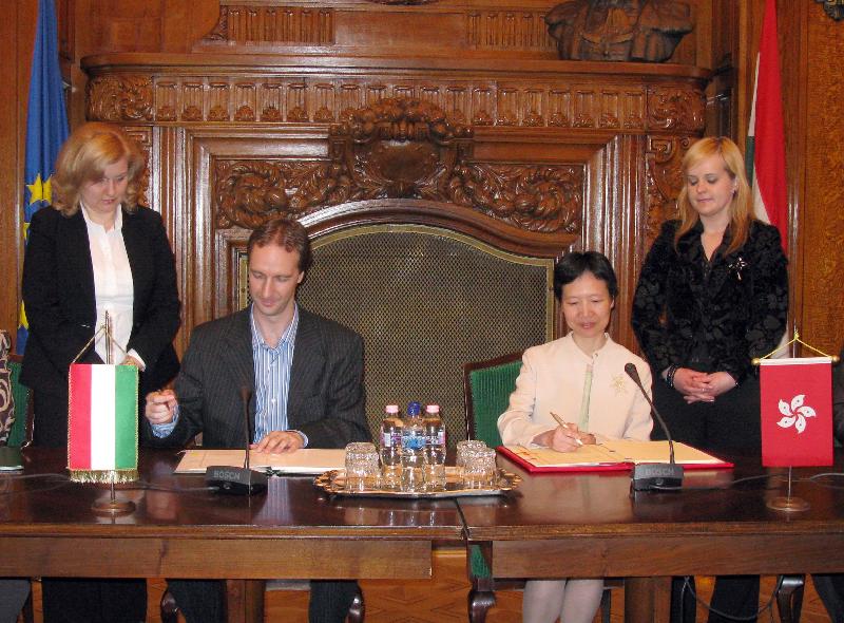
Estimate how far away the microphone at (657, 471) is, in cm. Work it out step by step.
Edges: (631, 363), (639, 490)
Real size parallel to the image plane: about 25.9 cm
Size in pixels = sqrt((639 - 631)^2 + (490 - 363)^2) = 127 px
Focal length: about 1020 px
Depth = focal length * real size / size in pixels = 1020 * 25.9 / 127 = 208.0 cm
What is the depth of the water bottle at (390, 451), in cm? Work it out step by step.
Edges: (392, 404), (389, 488)
Real size parallel to the image plane: about 18.4 cm
Size in pixels = sqrt((392 - 389)^2 + (488 - 404)^2) = 84 px
Depth = focal length * real size / size in pixels = 1020 * 18.4 / 84 = 223.4 cm
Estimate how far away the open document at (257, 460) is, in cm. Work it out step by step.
Edges: (179, 461), (344, 461)
Real size parallel to the image plane: about 37.4 cm
Size in pixels = 344 - 179 = 165 px
Depth = focal length * real size / size in pixels = 1020 * 37.4 / 165 = 231.2 cm
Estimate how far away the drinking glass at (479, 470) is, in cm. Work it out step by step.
Edges: (481, 448), (481, 488)
Real size parallel to the image plane: about 8.0 cm
Size in pixels = 488 - 448 = 40 px
Depth = focal length * real size / size in pixels = 1020 * 8.0 / 40 = 204.0 cm
